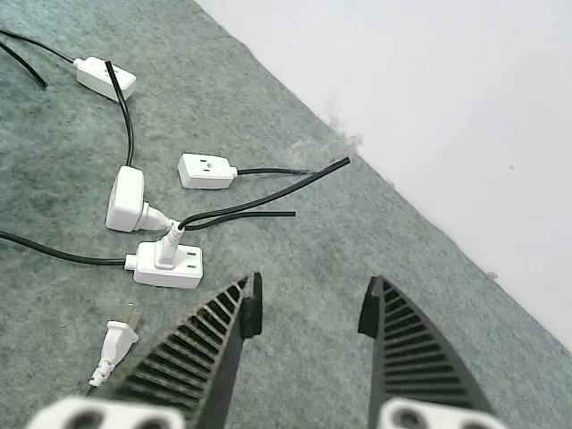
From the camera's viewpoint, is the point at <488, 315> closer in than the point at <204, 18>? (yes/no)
yes

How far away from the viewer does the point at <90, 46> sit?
about 44.2 cm

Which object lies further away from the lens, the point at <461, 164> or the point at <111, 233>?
the point at <461, 164>

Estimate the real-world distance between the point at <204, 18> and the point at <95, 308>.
about 48.9 cm

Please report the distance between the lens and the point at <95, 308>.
about 28.0 cm

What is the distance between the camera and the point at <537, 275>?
about 54.6 cm

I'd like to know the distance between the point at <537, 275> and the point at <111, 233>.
about 52.9 cm

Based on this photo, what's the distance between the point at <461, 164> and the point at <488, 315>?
about 19.8 cm

